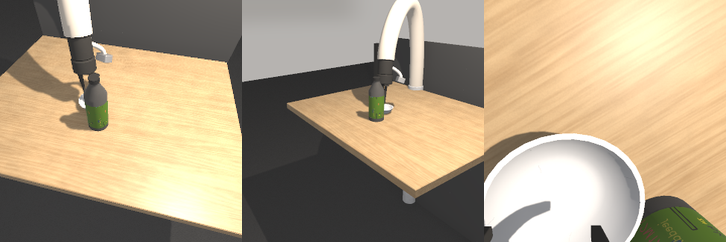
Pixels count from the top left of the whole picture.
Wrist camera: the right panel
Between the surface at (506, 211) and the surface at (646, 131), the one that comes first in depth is the surface at (506, 211).
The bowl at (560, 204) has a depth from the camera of 14.3 centimetres.
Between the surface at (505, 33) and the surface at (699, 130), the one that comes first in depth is the surface at (505, 33).
